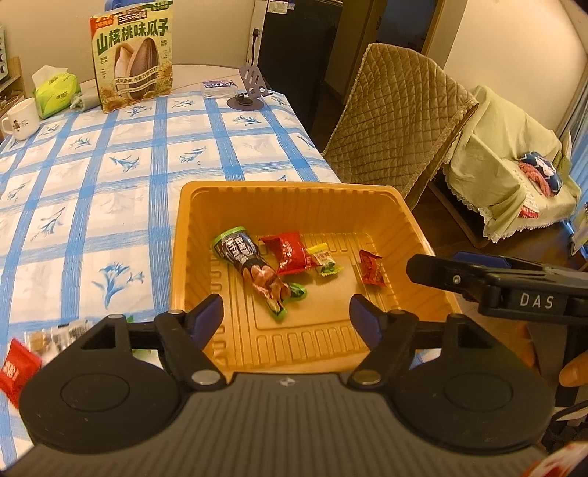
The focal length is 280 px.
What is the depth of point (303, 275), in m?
0.32
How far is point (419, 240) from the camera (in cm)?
29.8
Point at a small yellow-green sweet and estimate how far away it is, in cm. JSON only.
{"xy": [325, 261], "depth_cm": 31.7}
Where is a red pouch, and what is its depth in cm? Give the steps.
Position in the image: (290, 251)
Edges: (279, 234), (297, 273)
Size in pixels = sqrt((297 - 279)^2 + (273 - 234)^2) = 43 px
Physical size: about 4.9 cm
Distance from the camera = focal length * physical size / size in pixels = 280 * 4.9 / 43 = 31.9 cm
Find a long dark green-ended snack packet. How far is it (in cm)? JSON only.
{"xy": [254, 267], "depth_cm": 28.0}
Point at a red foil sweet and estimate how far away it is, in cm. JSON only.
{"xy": [371, 268], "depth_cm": 31.8}
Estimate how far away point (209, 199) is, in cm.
29.8
